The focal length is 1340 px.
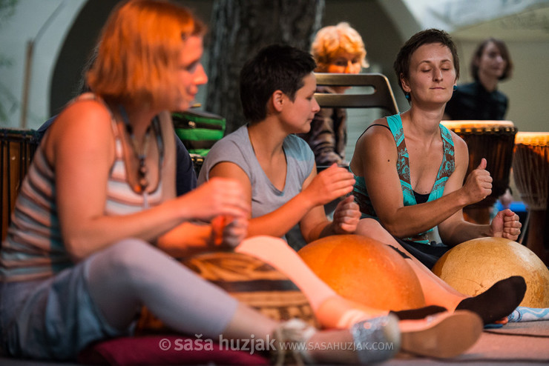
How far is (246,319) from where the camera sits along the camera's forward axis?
369 cm

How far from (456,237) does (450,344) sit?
2.72m

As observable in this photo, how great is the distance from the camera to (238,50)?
11258mm

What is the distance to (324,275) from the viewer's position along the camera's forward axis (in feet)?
16.2

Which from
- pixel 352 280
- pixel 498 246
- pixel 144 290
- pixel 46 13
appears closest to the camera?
pixel 144 290

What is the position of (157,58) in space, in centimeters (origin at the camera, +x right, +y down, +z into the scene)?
(-34, -37, 396)

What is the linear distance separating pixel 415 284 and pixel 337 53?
185 inches

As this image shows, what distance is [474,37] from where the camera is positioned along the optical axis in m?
17.0

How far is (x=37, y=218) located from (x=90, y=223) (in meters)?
0.33

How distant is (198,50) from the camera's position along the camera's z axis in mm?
4152

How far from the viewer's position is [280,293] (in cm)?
420

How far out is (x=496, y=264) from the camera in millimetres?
5816

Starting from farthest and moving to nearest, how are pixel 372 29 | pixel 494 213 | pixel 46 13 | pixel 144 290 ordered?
pixel 372 29 > pixel 46 13 > pixel 494 213 > pixel 144 290

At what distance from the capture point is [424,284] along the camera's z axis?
5.49m

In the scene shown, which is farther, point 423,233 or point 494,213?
point 494,213

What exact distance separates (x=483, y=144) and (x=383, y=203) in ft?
8.75

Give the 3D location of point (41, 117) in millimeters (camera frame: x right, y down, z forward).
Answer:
(-3174, -893, 18266)

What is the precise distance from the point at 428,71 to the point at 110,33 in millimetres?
2708

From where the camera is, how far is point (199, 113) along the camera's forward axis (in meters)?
8.40

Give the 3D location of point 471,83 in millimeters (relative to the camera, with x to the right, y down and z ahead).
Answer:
(1885, -955, 12852)

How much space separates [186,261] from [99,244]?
1.88 ft

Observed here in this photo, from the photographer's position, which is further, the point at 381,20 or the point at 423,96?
the point at 381,20

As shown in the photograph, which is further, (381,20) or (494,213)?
(381,20)
